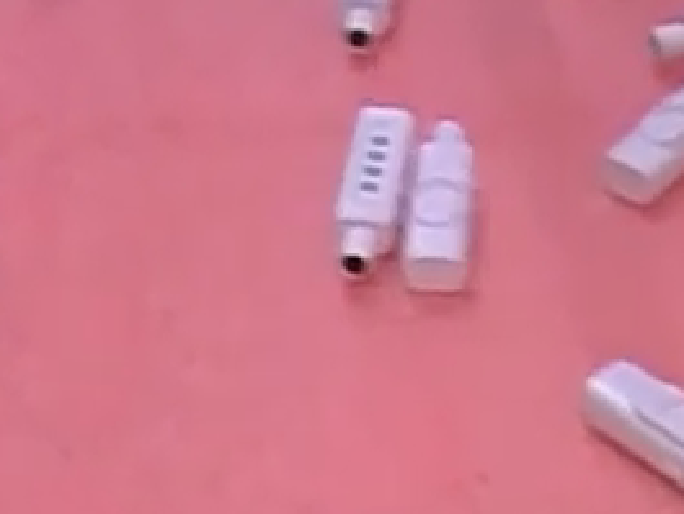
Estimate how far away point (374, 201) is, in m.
0.416
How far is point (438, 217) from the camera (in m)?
0.422
